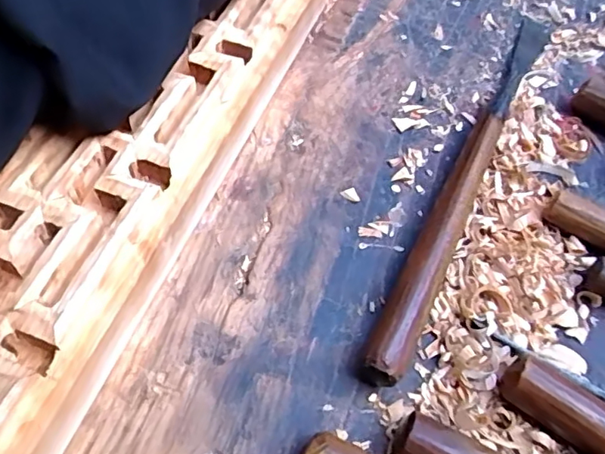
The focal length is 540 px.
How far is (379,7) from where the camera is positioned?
339 millimetres

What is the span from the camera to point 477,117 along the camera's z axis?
0.288 metres

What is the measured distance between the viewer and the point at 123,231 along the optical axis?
0.208 metres

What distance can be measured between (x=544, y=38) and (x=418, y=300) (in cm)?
21.8

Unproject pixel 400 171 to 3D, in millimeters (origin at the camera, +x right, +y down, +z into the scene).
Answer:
(49, -28, 270)

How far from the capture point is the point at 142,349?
213 mm

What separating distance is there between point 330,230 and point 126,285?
0.094 meters

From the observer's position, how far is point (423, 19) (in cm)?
33.6

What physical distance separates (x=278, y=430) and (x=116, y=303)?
0.250 ft

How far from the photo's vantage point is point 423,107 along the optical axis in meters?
0.294

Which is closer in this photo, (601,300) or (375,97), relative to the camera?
(601,300)

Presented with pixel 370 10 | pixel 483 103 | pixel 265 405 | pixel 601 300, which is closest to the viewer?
pixel 265 405

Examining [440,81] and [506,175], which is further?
[440,81]

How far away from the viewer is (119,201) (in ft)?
0.719

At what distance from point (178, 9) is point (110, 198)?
8.6 centimetres

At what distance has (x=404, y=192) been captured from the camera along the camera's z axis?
0.264 m

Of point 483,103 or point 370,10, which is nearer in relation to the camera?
point 483,103

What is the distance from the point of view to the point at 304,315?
226 millimetres

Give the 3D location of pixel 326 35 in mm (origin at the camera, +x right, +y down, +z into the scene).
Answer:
(14, -113, 320)

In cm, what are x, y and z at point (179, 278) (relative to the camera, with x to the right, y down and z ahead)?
(-5.2, 2.2, 23.0)

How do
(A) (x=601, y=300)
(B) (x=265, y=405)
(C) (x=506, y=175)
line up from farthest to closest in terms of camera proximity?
(C) (x=506, y=175)
(A) (x=601, y=300)
(B) (x=265, y=405)

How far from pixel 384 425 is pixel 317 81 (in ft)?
0.605

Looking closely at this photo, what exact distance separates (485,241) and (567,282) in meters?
0.040
